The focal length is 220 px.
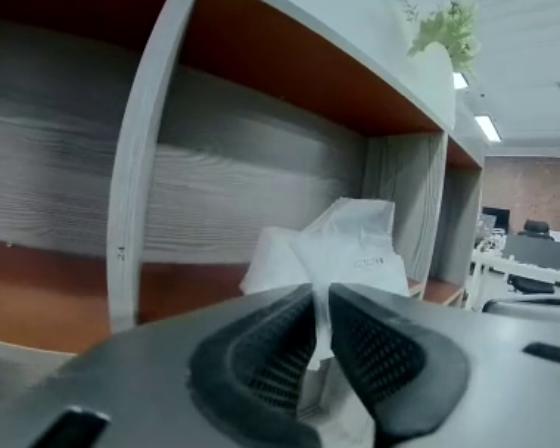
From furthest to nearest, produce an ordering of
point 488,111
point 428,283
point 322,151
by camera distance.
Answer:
point 488,111 > point 428,283 > point 322,151

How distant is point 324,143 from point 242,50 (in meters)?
0.175

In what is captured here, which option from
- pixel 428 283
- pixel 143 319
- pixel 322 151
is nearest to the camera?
pixel 143 319

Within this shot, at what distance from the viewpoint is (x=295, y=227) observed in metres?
0.295

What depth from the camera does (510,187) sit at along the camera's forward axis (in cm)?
300.2

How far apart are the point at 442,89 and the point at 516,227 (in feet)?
16.721

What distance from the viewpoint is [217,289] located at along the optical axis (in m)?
0.197

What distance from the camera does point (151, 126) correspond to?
0.093 meters

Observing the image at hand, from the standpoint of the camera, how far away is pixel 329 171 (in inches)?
11.88

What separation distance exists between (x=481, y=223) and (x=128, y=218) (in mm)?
2829

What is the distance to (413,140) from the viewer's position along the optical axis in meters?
0.255

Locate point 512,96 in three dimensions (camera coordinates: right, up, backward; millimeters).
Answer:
(3126, 1603, -1676)

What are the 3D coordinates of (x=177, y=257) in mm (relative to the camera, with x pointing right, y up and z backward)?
(-107, -37, -232)

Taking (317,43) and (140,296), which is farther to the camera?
(140,296)

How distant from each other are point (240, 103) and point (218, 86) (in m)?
0.030

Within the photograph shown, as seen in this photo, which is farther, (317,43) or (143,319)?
(143,319)

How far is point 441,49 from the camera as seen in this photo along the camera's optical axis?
0.255m

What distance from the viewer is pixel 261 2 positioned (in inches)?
3.38

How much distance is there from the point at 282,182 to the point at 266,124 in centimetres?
7.2

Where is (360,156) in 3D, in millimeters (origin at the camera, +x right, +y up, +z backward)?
(127, 105, -325)

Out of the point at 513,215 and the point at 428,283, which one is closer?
the point at 428,283

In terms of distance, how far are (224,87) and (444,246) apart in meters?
0.521

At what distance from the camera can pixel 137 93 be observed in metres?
0.078
